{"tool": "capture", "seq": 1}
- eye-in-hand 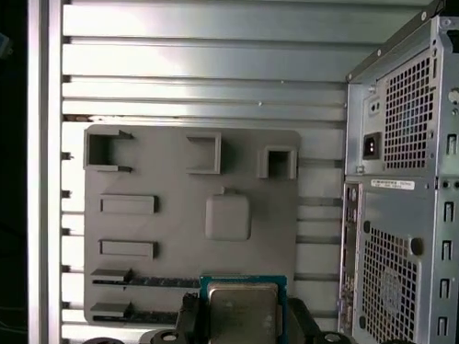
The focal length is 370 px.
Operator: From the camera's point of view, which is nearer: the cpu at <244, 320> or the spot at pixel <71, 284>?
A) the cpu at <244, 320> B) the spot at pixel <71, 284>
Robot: A) the cpu at <244, 320>
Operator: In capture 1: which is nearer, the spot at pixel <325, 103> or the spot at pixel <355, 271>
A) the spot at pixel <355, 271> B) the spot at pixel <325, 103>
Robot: A) the spot at pixel <355, 271>
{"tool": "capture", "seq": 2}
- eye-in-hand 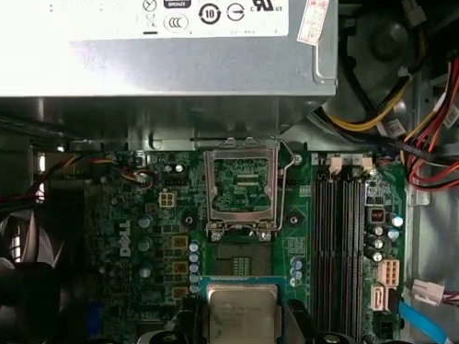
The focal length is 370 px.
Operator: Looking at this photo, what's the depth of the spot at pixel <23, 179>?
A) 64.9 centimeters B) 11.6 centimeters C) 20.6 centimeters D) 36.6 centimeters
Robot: C) 20.6 centimeters
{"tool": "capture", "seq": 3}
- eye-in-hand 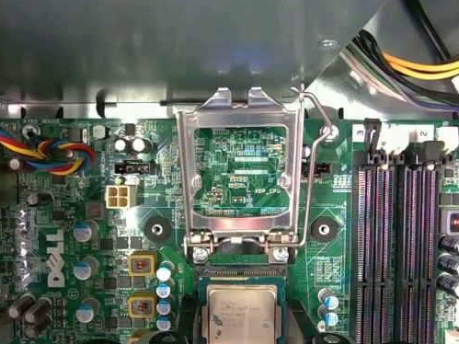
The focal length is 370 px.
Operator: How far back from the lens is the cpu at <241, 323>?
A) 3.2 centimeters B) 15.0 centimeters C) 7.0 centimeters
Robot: B) 15.0 centimeters
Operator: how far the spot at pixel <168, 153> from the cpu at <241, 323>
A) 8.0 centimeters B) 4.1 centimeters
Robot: A) 8.0 centimeters
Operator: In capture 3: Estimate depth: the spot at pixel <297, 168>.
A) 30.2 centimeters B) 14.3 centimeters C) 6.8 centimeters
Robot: B) 14.3 centimeters
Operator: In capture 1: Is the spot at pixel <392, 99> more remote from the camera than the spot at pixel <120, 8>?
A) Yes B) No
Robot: B) No
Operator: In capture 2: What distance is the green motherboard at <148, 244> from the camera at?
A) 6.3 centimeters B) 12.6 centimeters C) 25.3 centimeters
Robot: C) 25.3 centimeters
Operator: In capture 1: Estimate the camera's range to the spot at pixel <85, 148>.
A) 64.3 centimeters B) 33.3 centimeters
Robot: B) 33.3 centimeters
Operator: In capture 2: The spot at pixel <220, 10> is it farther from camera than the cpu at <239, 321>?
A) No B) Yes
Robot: A) No
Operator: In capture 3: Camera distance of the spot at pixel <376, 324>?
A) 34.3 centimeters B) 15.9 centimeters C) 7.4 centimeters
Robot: B) 15.9 centimeters
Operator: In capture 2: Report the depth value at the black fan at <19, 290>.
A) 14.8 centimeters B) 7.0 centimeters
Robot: A) 14.8 centimeters
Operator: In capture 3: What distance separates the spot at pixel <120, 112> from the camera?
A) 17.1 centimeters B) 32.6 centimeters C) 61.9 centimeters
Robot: A) 17.1 centimeters
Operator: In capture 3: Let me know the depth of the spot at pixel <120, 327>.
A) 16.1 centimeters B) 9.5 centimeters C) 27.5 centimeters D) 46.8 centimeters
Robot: A) 16.1 centimeters
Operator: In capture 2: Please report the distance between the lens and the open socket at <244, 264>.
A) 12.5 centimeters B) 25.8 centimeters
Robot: B) 25.8 centimeters
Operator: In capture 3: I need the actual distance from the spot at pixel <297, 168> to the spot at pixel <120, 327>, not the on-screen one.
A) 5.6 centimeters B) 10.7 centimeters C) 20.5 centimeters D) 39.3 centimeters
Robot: B) 10.7 centimeters
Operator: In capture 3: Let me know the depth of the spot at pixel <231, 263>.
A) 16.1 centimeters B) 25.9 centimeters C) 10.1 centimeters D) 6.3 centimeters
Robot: A) 16.1 centimeters
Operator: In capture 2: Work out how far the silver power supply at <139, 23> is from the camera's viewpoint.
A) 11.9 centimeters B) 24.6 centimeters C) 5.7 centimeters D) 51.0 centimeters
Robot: A) 11.9 centimeters
